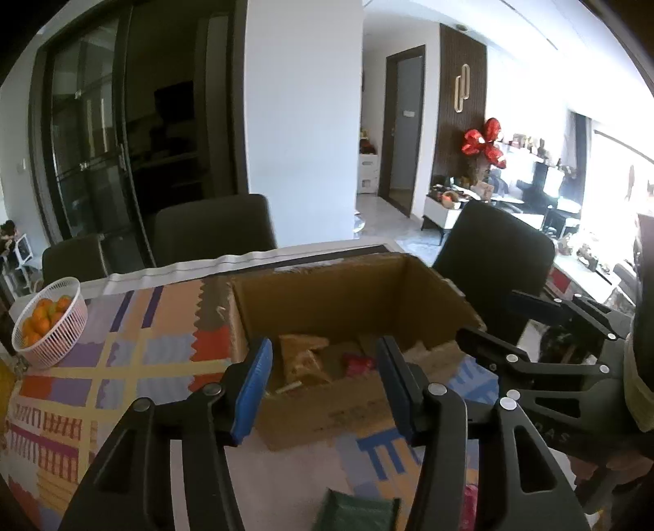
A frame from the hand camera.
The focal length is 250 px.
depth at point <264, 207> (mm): 684
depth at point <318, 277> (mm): 286
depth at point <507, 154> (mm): 2161
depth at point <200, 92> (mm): 1011
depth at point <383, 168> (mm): 3245
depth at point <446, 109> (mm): 1788
